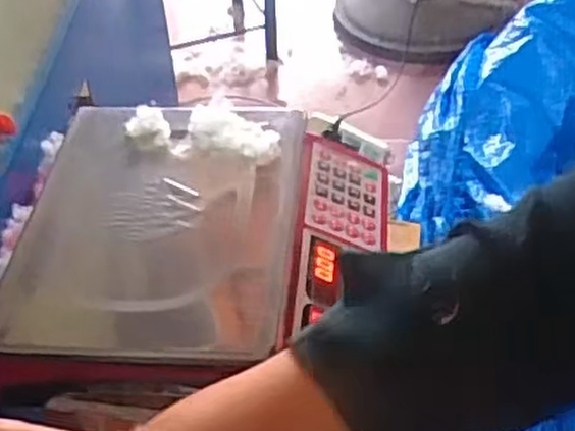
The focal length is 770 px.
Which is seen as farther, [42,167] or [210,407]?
[42,167]

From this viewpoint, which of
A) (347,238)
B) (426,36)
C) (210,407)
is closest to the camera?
(210,407)

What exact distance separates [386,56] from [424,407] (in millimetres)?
1551

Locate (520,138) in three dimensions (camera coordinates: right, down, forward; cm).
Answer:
(39.1, -12.8, 130.4)

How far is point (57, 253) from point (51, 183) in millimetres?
73

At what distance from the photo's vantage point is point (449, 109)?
133.1 cm

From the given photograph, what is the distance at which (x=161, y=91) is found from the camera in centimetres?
168.7

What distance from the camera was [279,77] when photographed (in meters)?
1.74

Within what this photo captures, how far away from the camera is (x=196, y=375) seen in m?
0.57

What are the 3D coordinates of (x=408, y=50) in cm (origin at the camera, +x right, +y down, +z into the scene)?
(27.7, -37.6, 180.0)

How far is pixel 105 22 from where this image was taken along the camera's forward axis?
150.6 centimetres

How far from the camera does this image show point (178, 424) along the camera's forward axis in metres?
0.30

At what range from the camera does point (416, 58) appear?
1786 mm

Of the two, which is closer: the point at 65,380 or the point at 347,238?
the point at 65,380

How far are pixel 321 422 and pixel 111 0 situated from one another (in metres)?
1.30

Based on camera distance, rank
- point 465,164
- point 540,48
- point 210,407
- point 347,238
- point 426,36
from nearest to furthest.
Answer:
1. point 210,407
2. point 347,238
3. point 465,164
4. point 540,48
5. point 426,36

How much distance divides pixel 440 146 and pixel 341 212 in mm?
605

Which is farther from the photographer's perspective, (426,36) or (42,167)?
(426,36)

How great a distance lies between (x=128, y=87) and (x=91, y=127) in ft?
3.00

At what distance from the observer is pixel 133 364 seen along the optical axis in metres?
0.56

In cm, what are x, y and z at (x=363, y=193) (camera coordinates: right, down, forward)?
(7.4, -2.1, 75.3)

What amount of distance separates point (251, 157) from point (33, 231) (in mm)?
201

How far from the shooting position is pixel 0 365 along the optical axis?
1.886 ft
